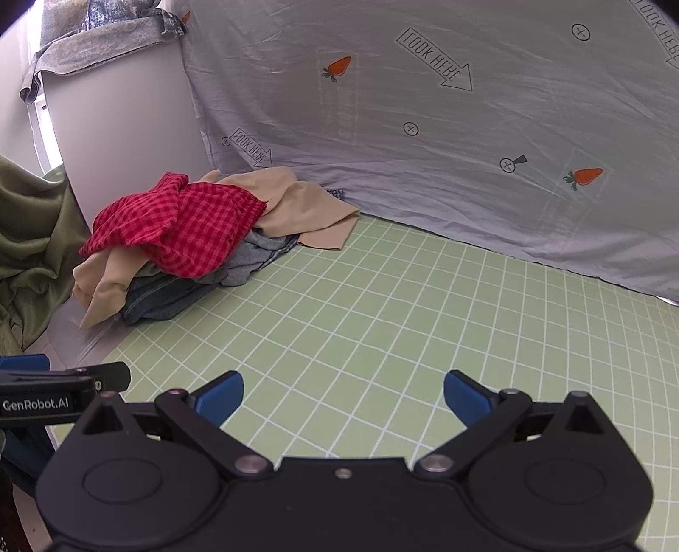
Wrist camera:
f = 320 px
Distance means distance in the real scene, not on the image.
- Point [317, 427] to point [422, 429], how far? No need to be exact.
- 108 mm
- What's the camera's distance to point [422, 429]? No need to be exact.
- 297 mm
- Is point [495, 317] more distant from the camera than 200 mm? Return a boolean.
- true
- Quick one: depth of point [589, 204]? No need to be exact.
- 411 mm
